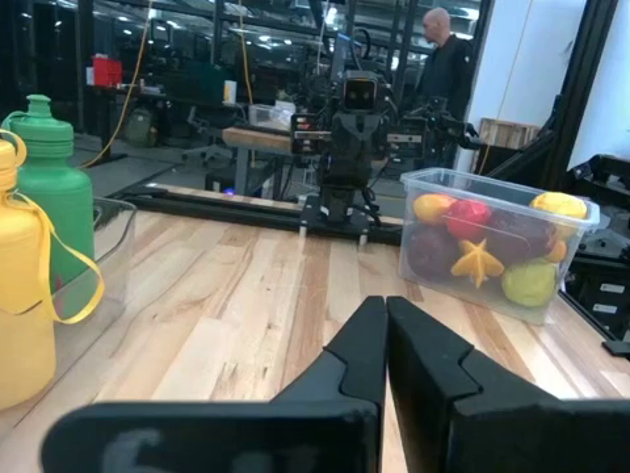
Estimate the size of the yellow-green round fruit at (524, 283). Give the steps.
True size ≈ 6.5 cm
Edges: (502, 283), (555, 283)
Size in pixels = 555 − 502 = 53 px
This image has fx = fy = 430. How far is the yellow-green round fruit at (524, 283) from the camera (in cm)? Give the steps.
Depth = focal length × true size / size in pixels = 430 × 6.5 / 53 = 52.7 cm
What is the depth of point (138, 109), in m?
4.437
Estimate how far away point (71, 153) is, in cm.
37.9
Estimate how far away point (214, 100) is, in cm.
420.6
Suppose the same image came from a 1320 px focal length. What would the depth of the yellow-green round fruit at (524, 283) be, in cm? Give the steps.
Depth = focal length × true size / size in pixels = 1320 × 6.5 / 53 = 161.9 cm
